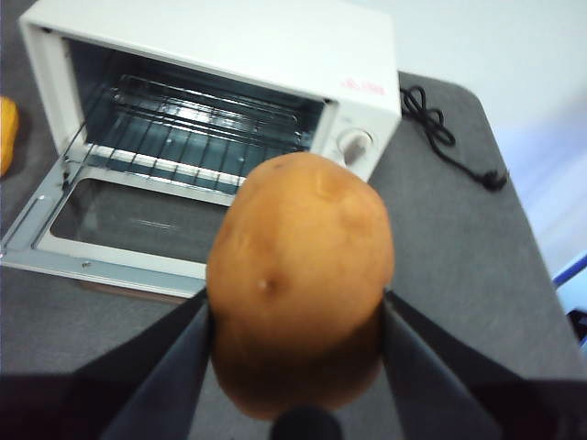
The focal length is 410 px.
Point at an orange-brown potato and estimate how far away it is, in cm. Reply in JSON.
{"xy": [298, 275], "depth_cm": 10.4}
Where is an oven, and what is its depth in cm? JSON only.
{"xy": [229, 46], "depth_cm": 40.2}
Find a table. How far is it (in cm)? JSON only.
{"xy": [458, 275], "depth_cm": 56.2}
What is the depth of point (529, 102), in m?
0.922
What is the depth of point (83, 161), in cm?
49.0
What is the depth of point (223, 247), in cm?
11.6
